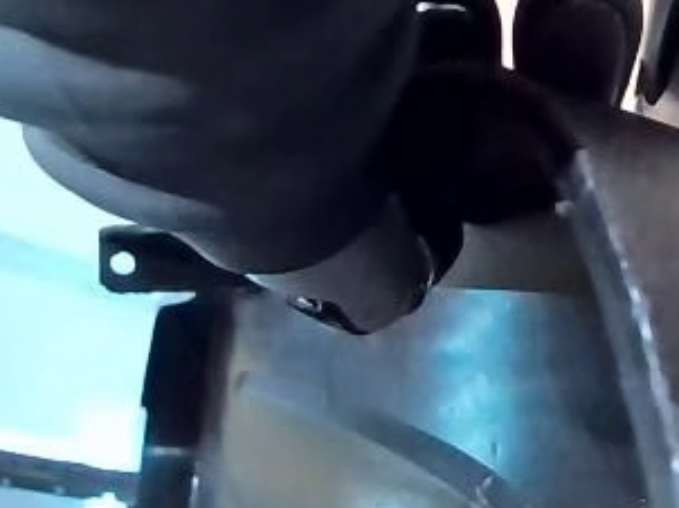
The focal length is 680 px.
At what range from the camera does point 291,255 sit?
8.5 cm

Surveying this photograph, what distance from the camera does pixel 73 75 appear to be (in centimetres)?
5.7

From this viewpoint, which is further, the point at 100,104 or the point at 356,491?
the point at 356,491

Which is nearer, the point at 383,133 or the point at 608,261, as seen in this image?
the point at 608,261

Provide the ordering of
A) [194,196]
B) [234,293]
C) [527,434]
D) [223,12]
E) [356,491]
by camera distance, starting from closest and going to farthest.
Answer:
1. [223,12]
2. [194,196]
3. [527,434]
4. [356,491]
5. [234,293]

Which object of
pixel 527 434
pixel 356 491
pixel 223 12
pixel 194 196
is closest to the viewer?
pixel 223 12

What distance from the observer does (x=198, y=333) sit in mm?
248

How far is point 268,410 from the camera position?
21.6 centimetres

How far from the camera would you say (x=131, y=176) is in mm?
69

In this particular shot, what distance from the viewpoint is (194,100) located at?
0.057 m

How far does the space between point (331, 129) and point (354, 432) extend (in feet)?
0.400

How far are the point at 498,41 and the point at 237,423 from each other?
0.158 meters

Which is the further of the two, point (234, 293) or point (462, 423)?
point (234, 293)

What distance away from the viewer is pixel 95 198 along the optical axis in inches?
2.86

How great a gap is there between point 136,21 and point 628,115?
5.4 cm

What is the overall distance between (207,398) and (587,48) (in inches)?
7.26

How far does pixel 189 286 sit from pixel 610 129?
13.9 cm

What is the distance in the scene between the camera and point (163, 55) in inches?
2.10

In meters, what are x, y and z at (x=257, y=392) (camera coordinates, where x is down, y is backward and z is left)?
(0.043, -0.223, 0.024)

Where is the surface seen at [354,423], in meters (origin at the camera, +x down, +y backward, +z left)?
(0.043, -0.176, -0.004)

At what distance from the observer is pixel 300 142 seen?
0.067 m

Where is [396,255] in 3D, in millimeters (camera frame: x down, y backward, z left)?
(0, -98, -8)
